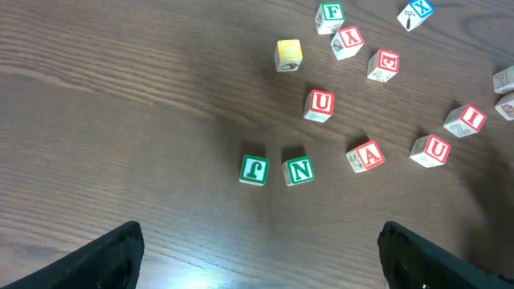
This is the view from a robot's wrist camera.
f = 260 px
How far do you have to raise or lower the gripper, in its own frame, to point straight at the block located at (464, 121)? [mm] down 52 millimeters
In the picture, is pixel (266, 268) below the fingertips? yes
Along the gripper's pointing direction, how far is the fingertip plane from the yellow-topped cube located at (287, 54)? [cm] approx. 29.3 centimeters
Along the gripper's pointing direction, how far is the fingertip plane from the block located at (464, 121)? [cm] approx. 25.4 centimeters
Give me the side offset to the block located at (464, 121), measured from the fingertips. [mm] right 276 millimeters
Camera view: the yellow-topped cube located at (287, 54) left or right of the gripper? right
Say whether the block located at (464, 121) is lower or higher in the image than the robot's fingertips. higher
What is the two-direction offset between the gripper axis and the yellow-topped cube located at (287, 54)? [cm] right 3.9 centimeters and up 2.7 centimeters
